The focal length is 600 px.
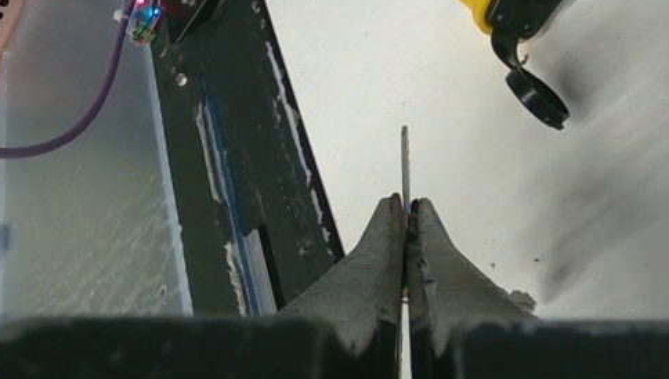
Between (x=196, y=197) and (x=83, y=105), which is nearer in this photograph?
(x=196, y=197)

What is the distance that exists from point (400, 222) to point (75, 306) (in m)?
0.422

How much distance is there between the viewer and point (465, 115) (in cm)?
21.7

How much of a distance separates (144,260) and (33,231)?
0.824ft

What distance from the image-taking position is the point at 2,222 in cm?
68.9

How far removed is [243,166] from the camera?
330mm

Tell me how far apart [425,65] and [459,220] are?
0.066m

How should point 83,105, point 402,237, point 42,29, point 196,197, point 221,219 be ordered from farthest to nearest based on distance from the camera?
point 42,29, point 83,105, point 196,197, point 221,219, point 402,237

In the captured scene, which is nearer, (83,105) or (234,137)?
(234,137)

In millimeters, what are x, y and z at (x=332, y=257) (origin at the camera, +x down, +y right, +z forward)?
(29, 0, 265)

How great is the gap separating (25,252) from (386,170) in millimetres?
479

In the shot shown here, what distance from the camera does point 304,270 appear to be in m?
0.279

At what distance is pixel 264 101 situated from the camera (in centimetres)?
32.6

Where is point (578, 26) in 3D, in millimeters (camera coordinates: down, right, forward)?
(-53, 80, 184)

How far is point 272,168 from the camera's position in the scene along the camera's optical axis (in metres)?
0.310

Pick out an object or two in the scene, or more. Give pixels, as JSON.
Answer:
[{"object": "thin metal key", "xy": [405, 161]}]

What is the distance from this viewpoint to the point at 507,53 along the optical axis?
187 mm

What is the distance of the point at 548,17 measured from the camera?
0.619 feet
